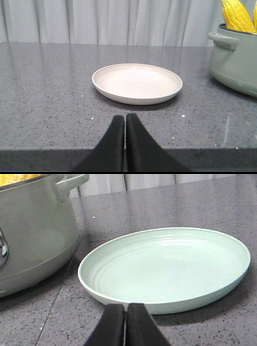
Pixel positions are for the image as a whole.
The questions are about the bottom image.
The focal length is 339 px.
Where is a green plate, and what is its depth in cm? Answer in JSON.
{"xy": [167, 264], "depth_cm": 42.8}
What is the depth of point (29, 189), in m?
0.39
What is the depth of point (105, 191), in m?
0.89
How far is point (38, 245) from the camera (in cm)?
39.9
